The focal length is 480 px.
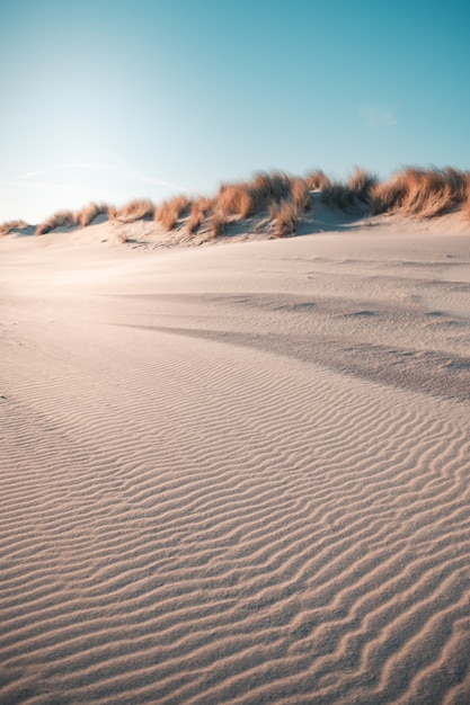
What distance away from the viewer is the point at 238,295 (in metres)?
8.70

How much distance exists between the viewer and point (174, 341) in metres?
6.46

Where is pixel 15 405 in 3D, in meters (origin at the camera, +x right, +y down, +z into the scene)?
(-1.86, 0.45, 4.05)

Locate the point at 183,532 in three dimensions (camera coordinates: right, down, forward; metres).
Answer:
(-0.28, 0.98, 2.61)

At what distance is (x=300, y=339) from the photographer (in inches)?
258

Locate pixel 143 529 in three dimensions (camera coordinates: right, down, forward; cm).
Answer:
(-50, 97, 261)

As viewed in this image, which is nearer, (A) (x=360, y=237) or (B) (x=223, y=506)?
(B) (x=223, y=506)

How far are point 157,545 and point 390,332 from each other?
4.93 meters

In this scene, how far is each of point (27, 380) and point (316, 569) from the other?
11.3ft

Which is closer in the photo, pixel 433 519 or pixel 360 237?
pixel 433 519

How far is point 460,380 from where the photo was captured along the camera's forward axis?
4.85 meters

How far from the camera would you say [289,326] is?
7.11 metres

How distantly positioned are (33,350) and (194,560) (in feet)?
13.5

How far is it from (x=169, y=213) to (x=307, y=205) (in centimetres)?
515

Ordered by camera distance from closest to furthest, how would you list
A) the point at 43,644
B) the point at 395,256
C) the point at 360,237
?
the point at 43,644
the point at 395,256
the point at 360,237

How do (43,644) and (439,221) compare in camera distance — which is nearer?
(43,644)

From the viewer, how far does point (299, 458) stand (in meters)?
3.39

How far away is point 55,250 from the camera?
18891 millimetres

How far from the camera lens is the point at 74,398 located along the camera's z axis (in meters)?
4.32

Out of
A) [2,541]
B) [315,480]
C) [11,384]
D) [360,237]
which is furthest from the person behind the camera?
[360,237]

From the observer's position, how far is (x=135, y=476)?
10.2 feet

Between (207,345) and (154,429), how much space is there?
8.98ft

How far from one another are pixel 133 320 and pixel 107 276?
177 inches
